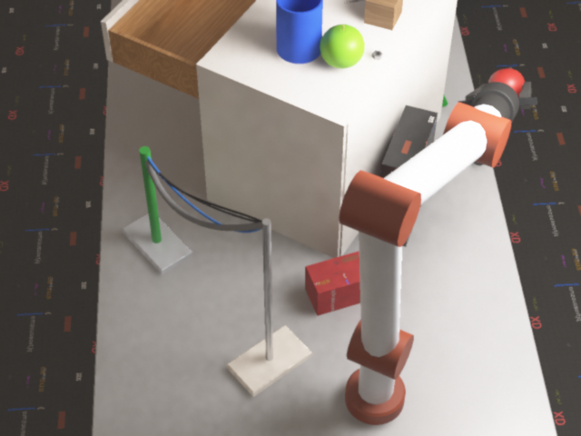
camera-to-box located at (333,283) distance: 206 cm.
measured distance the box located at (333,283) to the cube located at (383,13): 48 cm.
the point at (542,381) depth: 201 cm.
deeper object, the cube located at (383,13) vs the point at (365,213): The cube located at (383,13).
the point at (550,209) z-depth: 314 cm.
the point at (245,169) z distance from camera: 213 cm.
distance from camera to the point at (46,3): 367 cm.
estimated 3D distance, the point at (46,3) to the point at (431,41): 188 cm.
